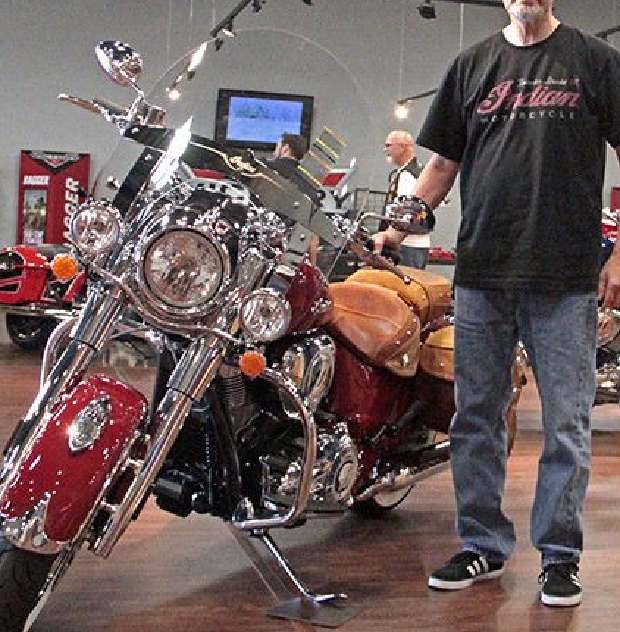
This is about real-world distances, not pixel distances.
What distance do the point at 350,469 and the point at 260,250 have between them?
0.59 metres

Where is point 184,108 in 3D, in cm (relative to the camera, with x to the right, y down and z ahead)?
(-26, -44, 231)

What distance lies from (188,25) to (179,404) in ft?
37.4

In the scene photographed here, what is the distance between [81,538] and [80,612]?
35cm

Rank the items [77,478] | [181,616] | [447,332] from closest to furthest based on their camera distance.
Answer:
1. [77,478]
2. [181,616]
3. [447,332]

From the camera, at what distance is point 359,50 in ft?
43.6

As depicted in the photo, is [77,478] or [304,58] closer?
[77,478]

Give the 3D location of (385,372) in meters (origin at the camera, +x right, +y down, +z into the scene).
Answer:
(0.18, 0.13, 2.59)

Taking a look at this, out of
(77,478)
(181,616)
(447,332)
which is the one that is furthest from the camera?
(447,332)

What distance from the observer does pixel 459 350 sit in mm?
2508

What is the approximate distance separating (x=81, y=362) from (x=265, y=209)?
1.46ft

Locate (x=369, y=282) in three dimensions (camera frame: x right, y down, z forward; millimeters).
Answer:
(150, -83, 2777)

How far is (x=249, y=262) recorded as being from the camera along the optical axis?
80.1 inches

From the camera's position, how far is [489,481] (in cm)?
252

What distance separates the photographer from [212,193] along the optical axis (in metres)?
2.07

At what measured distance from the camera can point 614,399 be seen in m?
4.73

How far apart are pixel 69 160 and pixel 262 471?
10766mm

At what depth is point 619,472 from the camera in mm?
3956

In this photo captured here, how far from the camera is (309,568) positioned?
8.55ft

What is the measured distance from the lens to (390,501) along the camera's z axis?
310 centimetres

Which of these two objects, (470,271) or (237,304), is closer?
(237,304)

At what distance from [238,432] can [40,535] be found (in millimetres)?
529

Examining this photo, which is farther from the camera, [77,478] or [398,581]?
[398,581]
